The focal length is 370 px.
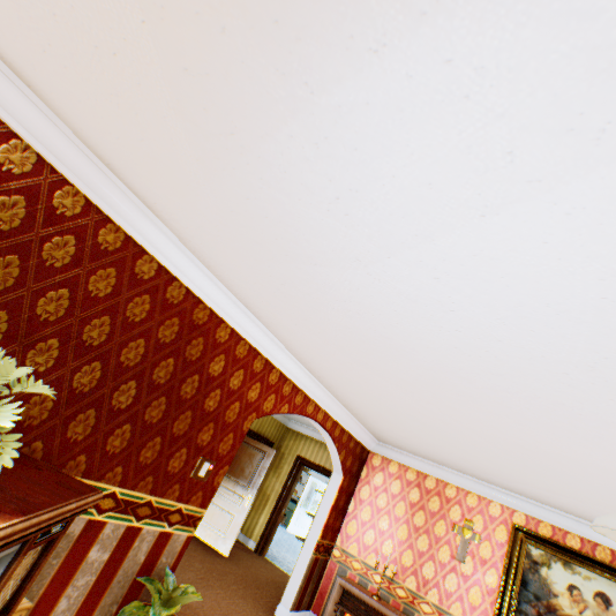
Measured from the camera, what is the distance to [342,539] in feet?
22.0

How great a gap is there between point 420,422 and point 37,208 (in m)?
4.49

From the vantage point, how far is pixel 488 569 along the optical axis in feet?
18.2

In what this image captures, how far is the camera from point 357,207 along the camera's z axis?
1841 millimetres

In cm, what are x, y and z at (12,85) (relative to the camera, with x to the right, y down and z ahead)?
(-172, -130, 222)

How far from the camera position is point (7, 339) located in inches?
96.4

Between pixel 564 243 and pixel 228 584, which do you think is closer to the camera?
pixel 564 243

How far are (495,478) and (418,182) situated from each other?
5609mm

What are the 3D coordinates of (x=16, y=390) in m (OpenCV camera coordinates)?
(-1.18, 0.34, 1.54)

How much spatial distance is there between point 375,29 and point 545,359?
2.03 metres

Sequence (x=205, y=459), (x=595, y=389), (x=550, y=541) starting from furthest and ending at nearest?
(x=550, y=541) > (x=205, y=459) > (x=595, y=389)

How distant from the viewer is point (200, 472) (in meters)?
3.89

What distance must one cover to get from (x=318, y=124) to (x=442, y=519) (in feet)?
22.2

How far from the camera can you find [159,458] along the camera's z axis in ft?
11.4

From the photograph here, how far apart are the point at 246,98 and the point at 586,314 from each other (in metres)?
1.86

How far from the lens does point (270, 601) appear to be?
631 centimetres

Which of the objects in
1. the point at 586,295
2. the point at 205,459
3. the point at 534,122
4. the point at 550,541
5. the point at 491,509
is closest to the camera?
the point at 534,122

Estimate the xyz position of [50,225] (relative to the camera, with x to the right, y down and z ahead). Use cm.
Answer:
(-173, -56, 255)

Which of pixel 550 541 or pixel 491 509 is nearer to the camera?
pixel 550 541

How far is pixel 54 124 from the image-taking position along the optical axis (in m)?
2.39

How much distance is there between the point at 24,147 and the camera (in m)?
2.38

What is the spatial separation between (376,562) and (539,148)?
675 cm

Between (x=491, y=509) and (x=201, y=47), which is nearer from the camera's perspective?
(x=201, y=47)
